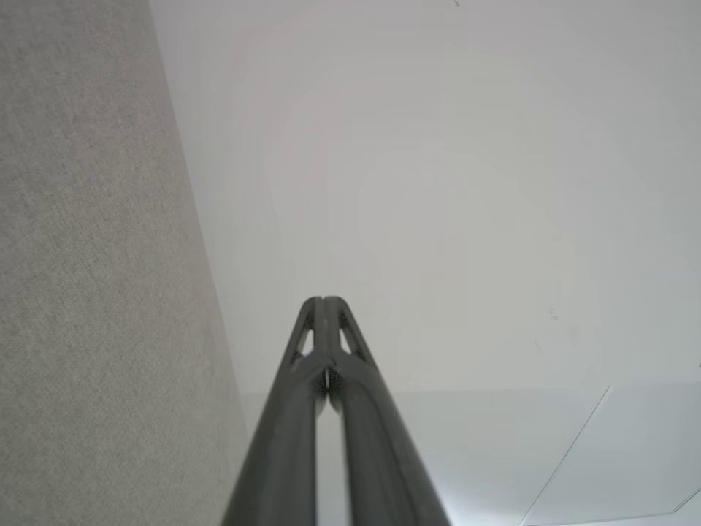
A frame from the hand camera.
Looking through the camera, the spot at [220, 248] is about 63.5 cm away.
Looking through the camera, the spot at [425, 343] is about 73.4 cm away.
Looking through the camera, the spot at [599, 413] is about 83.8 cm away.
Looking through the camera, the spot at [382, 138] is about 52.2 cm away.
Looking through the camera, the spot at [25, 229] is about 15.3 cm away.
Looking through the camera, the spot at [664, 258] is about 59.9 cm away.
